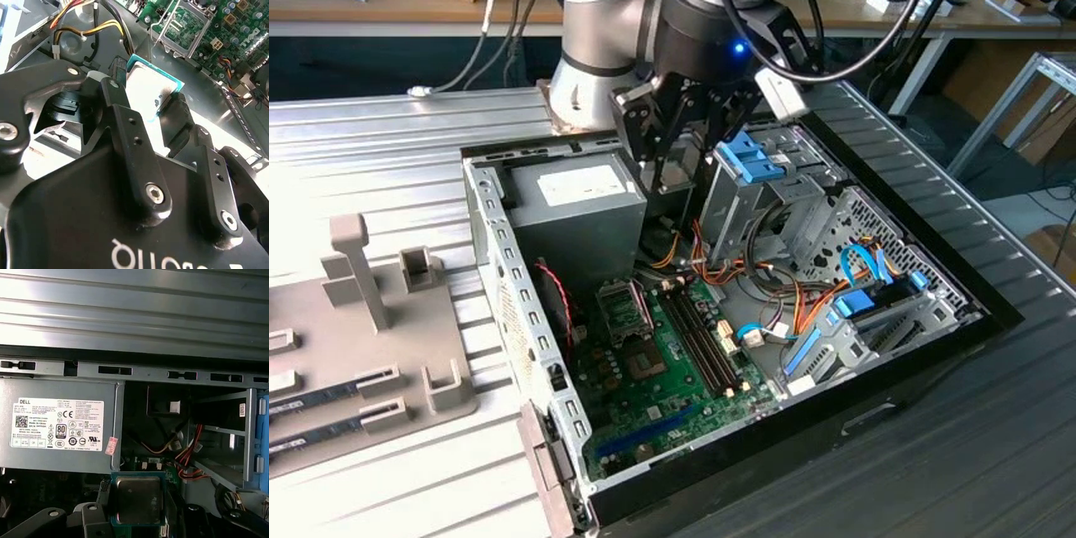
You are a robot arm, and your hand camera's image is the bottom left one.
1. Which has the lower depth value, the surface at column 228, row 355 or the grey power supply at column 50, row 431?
The grey power supply at column 50, row 431
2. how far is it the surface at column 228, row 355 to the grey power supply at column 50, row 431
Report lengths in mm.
299 millimetres
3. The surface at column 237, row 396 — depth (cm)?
22 centimetres
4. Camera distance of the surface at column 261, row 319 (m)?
0.37 metres
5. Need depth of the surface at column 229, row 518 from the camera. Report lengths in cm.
10 centimetres
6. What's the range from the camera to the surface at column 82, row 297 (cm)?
35 centimetres
